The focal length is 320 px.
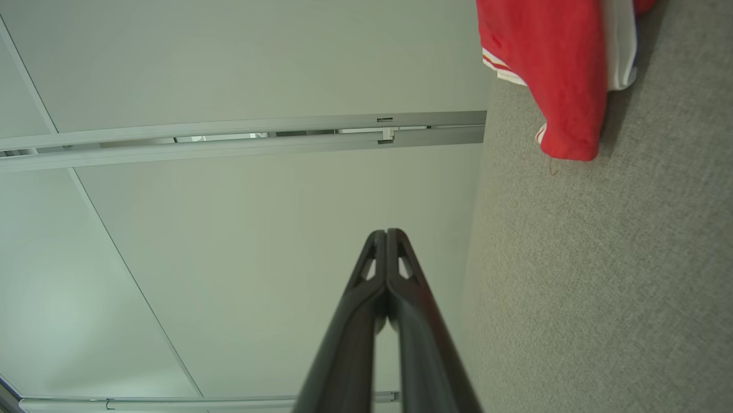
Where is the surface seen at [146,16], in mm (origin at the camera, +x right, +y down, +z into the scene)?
(-284, -246, 410)

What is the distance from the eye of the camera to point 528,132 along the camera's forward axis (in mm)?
254

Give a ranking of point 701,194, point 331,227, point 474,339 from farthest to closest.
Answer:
1. point 331,227
2. point 474,339
3. point 701,194

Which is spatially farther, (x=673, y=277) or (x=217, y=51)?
(x=217, y=51)

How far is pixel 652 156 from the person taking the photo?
14.1cm

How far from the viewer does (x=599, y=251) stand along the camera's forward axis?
0.574ft

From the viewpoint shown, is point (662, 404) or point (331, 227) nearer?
point (662, 404)

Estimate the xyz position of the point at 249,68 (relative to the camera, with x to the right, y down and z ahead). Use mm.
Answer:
(-159, -187, 436)

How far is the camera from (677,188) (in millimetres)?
129

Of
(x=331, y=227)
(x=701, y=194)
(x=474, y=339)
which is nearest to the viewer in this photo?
(x=701, y=194)

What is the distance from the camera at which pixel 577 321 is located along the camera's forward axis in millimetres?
195

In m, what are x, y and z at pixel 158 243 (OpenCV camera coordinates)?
(-0.368, 0.066, 0.563)

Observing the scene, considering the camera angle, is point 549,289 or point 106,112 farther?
point 106,112

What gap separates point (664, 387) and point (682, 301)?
0.043 m

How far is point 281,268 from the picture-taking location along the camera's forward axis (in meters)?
0.586

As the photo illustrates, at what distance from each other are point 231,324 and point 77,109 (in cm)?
45.8

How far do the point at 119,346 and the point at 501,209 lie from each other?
34.00 inches

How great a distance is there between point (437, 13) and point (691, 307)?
19.21 inches

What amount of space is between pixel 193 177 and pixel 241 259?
16.7 centimetres

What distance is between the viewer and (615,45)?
139 millimetres

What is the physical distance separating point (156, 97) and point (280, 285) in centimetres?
36.6

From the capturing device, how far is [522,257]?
263mm

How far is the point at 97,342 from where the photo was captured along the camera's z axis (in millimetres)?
704
